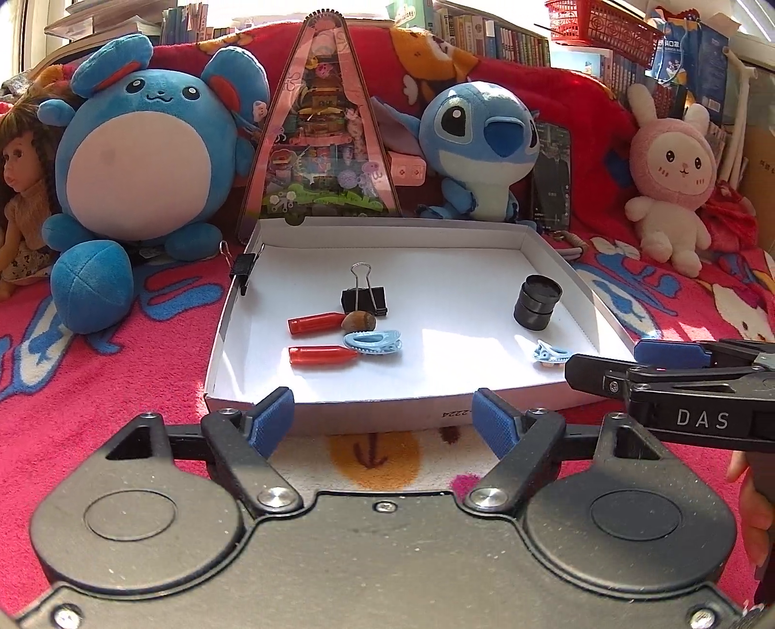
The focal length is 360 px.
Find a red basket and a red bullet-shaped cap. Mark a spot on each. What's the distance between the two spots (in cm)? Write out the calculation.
Red basket: pixel (577, 22), depth ≈ 39.0 cm
Red bullet-shaped cap: pixel (316, 354), depth ≈ 23.1 cm
Difference across the image ≈ 60.9 cm
Depth difference = 39.0 - 23.1 = 15.9 cm
Distance = sqrt(difference across the image^2 + depth difference^2) = sqrt(60.9^2 + 15.9^2) = 62.9 cm
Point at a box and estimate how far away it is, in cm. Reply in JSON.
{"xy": [450, 278], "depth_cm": 33.8}
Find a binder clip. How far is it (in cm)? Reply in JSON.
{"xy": [369, 300], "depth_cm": 27.8}
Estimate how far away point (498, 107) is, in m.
0.318
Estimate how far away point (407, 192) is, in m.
0.390
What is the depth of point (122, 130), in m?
0.224
